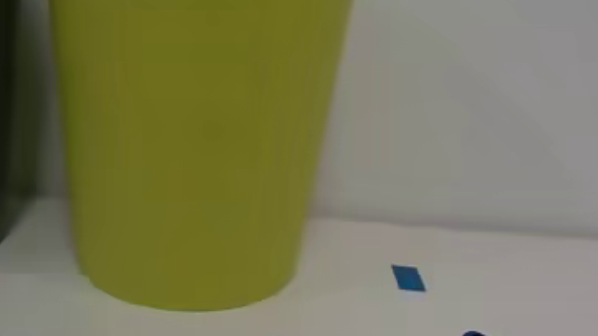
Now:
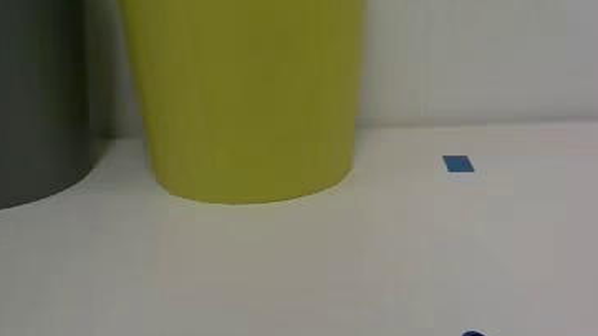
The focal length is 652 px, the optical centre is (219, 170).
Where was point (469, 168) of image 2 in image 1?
[419, 285]
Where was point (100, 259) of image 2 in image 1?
out of view
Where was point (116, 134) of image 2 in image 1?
[35, 193]
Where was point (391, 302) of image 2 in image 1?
out of view
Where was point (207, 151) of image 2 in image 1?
[141, 247]
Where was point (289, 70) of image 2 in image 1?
[243, 170]
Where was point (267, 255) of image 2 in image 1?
out of view
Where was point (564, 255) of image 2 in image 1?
out of view
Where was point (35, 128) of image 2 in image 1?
out of view
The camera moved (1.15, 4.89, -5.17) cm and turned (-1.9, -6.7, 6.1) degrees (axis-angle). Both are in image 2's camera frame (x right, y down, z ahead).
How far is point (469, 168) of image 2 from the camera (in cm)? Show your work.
Match in image 1: (419, 285)
Lens distortion: small
Corrected for the turn = (419, 285) rotated by (1.9, 6.7, -6.1) degrees = (515, 241)
Parallax in y = 241 − 168 = 73 px
Pixels from centre = 241 − 170 = 71 px
Depth = (focal length × move down − pixels from centre × move ahead) ÷ parallax = (652 × 4.89 − 71 × (-5.17)) ÷ 73 = (3188.28 − (-367.07)) ÷ 73 = 3555.35 ÷ 73 = 48.7 cm
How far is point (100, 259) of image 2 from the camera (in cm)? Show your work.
Match in image 1: out of view, so can't triangulate
Depth ≈ 39.5 cm
